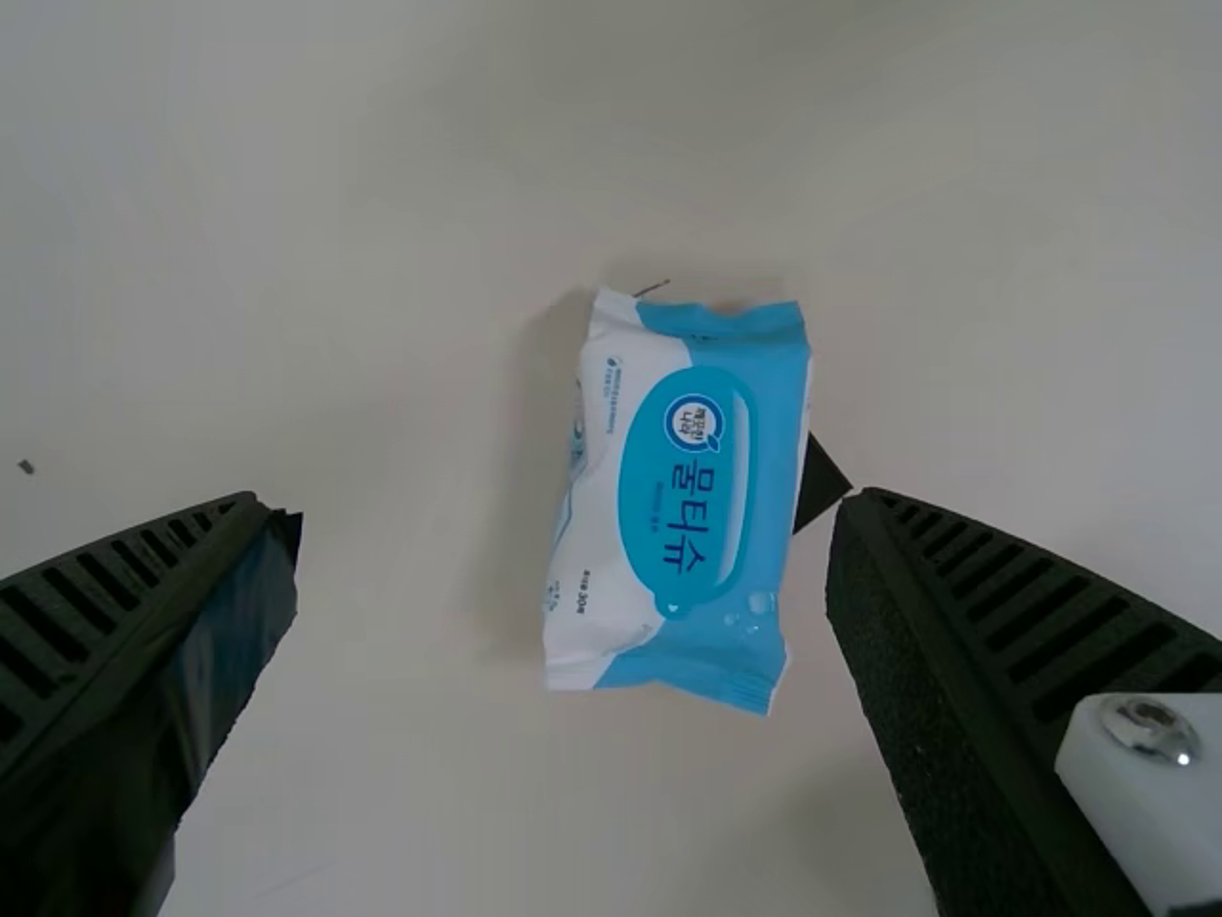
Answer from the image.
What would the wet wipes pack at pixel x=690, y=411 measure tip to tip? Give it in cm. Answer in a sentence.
The overall length of the wet wipes pack at pixel x=690, y=411 works out to 13.7 centimetres.
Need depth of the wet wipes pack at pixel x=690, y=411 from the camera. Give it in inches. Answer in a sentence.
The range from the camera to the wet wipes pack at pixel x=690, y=411 is 9.7 inches.
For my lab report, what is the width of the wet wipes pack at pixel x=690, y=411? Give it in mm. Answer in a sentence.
The span of the wet wipes pack at pixel x=690, y=411 from edge to edge is 75 millimetres.
